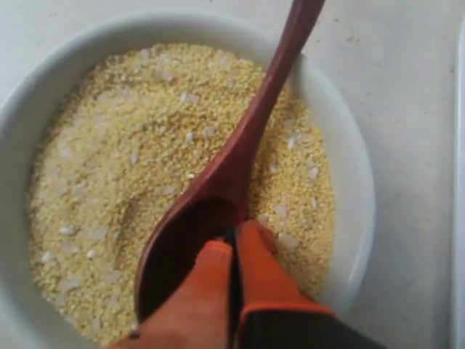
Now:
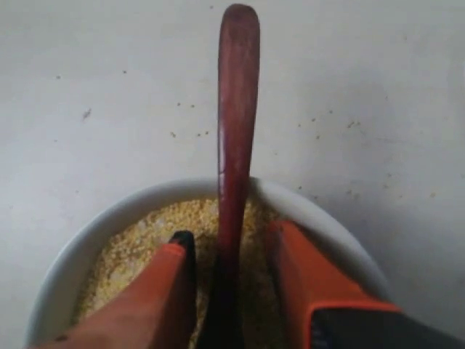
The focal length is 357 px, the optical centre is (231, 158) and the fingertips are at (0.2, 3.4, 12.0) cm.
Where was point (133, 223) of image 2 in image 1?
[135, 49]
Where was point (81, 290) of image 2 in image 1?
[61, 102]
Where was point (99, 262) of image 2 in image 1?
[88, 80]
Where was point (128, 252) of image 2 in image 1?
[122, 78]
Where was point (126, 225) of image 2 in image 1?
[127, 48]
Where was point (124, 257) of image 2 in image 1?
[117, 82]
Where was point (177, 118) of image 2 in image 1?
out of view
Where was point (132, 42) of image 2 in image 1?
out of view
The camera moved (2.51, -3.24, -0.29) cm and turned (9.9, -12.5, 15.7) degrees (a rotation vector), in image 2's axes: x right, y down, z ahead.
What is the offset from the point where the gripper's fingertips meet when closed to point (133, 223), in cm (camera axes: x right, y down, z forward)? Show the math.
In image 1: (135, 49)
Lens distortion: small
Without the rotation = (135, 49) rotated by (-9.9, 12.5, -15.7) degrees = (200, 133)
Parallax in y = 133 − 223 = -90 px
Pixels from centre = 133 − 158 = -25 px
Depth = (focal length × move down − pixels from centre × move ahead) ÷ parallax = (357 × (-3.24) − (-25) × (-0.29)) ÷ (-90) = (-1156.68 − 7.25) ÷ (-90) = -1163.93 ÷ (-90) = 12.9 cm
Right of the camera = (x − centre x) × depth ÷ focal length = (133 − 231) × 12.9 ÷ 357 = -3.5 cm
Down from the camera = (y − centre y) × depth ÷ focal length = (223 − 158) × 12.9 ÷ 357 = 2.3 cm
Offset = (right, down, depth) − fingertips = (-3.5, 2.3, 12.9) − (0.2, 3.4, 12.0) = (-3.7, -1.1, 0.9) cm
Between the fingers? maybe
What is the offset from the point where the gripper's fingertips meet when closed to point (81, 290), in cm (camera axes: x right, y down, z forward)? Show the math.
In image 1: (61, 102)
Lens distortion: small
Without the rotation = (61, 102) rotated by (-9.9, 12.5, -15.7) degrees = (148, 200)
Parallax in y = 200 − 290 = -90 px
Pixels from centre = 200 − 158 = 42 px
Depth = (focal length × move down − pixels from centre × move ahead) ÷ parallax = (357 × (-3.24) − 42 × (-0.29)) ÷ (-90) = (-1156.68 − (-12.18)) ÷ (-90) = -1144.5 ÷ (-90) = 12.7 cm
Right of the camera = (x − centre x) × depth ÷ focal length = (81 − 231) × 12.7 ÷ 357 = -5.3 cm
Down from the camera = (y − centre y) × depth ÷ focal length = (290 − 158) × 12.7 ÷ 357 = 4.7 cm
Offset = (right, down, depth) − fingertips = (-5.3, 4.7, 12.7) − (0.2, 3.4, 12.0) = (-5.5, 1.3, 0.7) cm
Between the fingers? no
